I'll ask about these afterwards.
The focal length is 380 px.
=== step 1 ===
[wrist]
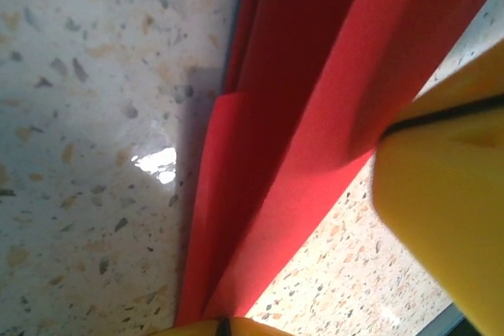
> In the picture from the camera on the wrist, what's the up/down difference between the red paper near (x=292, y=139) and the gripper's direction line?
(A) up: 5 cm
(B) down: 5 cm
A
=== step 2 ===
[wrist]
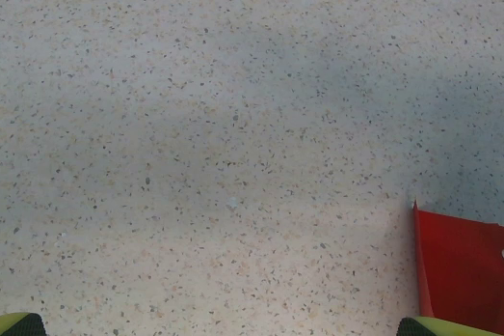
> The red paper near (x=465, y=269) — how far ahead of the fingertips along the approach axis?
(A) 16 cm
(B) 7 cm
A
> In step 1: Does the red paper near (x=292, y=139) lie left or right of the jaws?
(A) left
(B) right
B
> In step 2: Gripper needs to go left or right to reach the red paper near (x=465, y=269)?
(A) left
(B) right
B
